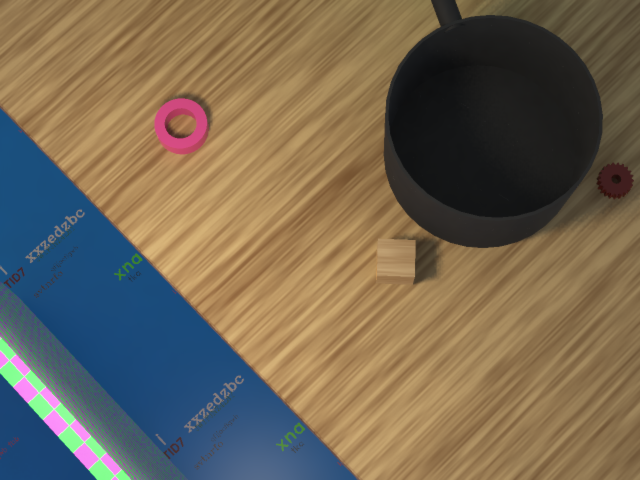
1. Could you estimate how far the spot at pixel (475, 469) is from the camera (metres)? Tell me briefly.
Roughly 1.24 meters.
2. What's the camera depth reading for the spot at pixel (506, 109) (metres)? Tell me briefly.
Looks like 1.32 meters.
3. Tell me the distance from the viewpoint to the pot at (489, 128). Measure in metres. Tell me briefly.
Roughly 1.32 meters from the viewpoint.
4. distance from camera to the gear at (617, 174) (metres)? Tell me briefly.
Roughly 1.29 meters.
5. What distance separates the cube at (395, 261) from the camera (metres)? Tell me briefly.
Roughly 1.25 meters from the viewpoint.
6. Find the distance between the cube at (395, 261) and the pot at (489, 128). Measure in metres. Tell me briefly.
Around 0.18 meters, point to point.
